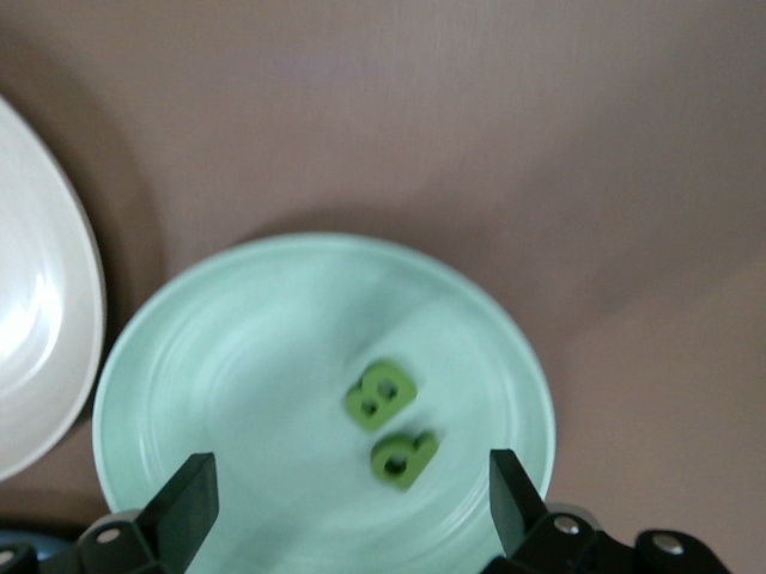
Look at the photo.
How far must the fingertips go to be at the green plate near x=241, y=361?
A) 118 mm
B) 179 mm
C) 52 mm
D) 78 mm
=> D
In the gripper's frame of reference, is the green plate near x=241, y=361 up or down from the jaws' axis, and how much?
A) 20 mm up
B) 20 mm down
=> A
